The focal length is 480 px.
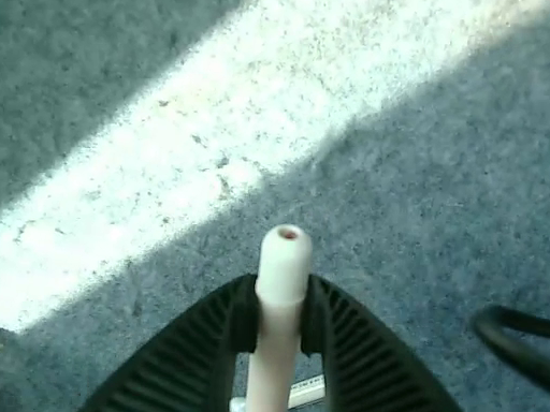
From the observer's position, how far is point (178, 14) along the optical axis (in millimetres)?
205

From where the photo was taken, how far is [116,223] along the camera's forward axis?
0.241m

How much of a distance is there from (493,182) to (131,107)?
16.1 centimetres

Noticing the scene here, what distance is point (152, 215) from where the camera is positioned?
0.236 metres

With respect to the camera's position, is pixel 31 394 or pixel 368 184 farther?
pixel 31 394

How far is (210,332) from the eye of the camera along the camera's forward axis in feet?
0.345

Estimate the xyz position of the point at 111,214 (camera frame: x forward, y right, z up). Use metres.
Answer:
(0.240, -0.079, -0.004)

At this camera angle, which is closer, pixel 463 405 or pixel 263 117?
pixel 263 117

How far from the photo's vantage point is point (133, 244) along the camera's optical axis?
9.55 inches

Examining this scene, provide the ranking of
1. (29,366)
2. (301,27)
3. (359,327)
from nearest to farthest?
(359,327) → (301,27) → (29,366)

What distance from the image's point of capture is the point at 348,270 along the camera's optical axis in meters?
0.222

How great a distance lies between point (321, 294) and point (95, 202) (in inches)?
6.19

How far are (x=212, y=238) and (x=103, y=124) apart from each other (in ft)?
0.235

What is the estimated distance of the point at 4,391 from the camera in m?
0.290

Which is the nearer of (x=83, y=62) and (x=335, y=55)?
(x=335, y=55)

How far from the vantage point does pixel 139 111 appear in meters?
0.222

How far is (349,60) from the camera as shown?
0.195m

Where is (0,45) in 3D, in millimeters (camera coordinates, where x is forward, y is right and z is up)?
(225, -123, 72)

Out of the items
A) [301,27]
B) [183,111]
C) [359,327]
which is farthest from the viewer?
[183,111]

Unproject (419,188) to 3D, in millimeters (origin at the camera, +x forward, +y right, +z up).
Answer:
(205, 62, 8)

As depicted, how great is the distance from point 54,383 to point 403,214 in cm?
21.5

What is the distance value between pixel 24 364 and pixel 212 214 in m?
0.147

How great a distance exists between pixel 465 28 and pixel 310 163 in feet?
0.269
